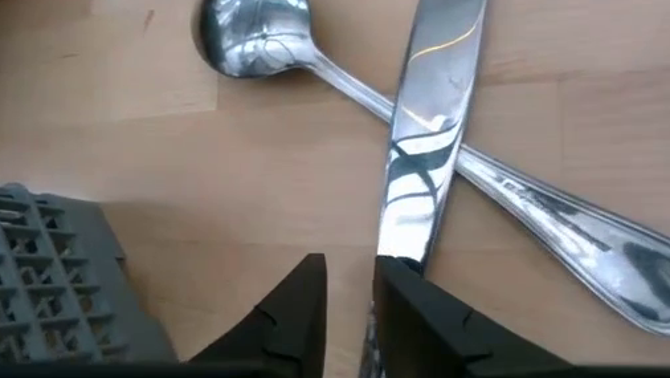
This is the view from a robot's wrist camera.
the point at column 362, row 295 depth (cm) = 12.8
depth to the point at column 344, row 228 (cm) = 13.3
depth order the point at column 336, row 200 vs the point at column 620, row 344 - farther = point at column 336, row 200
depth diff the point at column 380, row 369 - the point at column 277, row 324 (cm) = 5.5
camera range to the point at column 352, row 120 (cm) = 13.8
